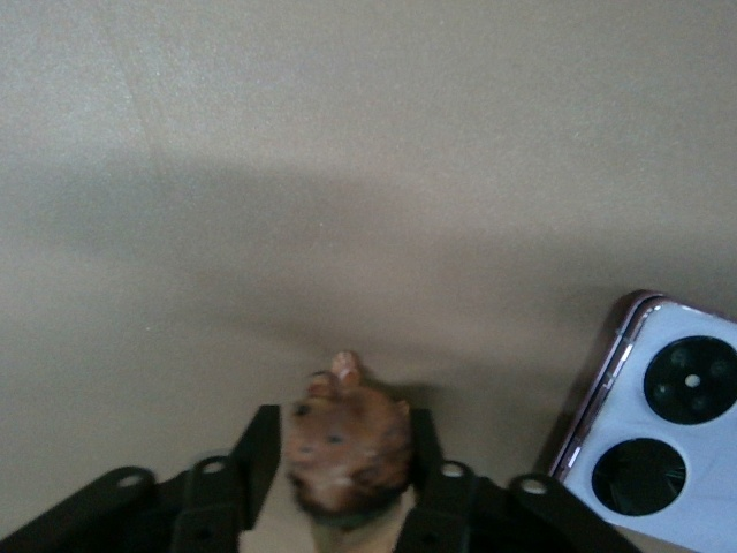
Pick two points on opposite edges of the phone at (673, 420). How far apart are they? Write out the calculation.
Real size: about 8.2 cm
Edges: (635, 530), (712, 311)
Size in pixels = sqrt((712 - 635)^2 + (530 - 311)^2) = 232 px
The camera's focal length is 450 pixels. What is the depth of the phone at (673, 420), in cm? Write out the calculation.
Depth = focal length * real size / size in pixels = 450 * 8.2 / 232 = 15.9 cm
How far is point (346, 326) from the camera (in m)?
0.17
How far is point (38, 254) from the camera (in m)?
0.17
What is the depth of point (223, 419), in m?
0.18
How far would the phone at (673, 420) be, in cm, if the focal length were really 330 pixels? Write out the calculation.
Depth = focal length * real size / size in pixels = 330 * 8.2 / 232 = 11.7 cm
